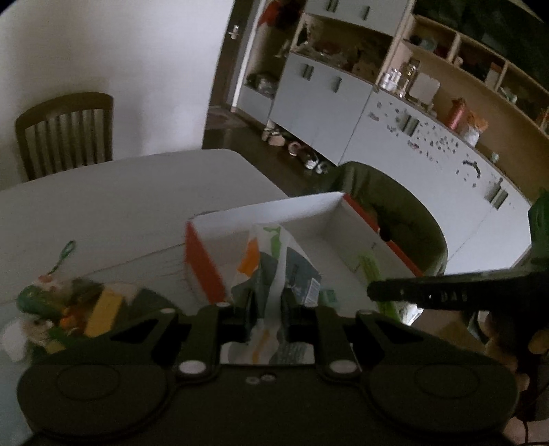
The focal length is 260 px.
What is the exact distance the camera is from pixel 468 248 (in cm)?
135.9

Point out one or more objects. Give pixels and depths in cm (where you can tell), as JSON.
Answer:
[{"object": "white worktop", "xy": [113, 202], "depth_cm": 38.5}, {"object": "crumpled packet", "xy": [275, 261]}]

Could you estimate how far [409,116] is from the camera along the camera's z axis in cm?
143.7

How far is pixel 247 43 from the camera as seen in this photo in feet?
7.265

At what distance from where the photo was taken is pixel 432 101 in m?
1.471

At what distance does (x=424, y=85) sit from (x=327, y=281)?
194.7 cm

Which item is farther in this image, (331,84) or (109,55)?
(331,84)

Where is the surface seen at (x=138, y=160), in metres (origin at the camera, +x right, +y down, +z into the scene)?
(-0.286, -0.158, 0.487)

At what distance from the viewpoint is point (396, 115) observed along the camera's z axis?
4.930 ft

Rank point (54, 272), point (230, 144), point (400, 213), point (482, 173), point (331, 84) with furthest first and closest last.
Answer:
point (230, 144) > point (331, 84) > point (482, 173) > point (400, 213) > point (54, 272)

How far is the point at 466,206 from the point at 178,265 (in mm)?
1718

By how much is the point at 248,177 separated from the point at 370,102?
156.7 cm

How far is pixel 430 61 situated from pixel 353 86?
702 mm

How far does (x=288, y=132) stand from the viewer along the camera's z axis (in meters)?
2.412

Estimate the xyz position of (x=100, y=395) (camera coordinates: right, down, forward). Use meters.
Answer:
(-0.039, 0.037, 0.040)

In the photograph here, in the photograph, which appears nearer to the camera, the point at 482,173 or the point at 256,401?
the point at 256,401

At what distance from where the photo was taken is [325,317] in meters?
0.091

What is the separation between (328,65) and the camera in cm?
174.5
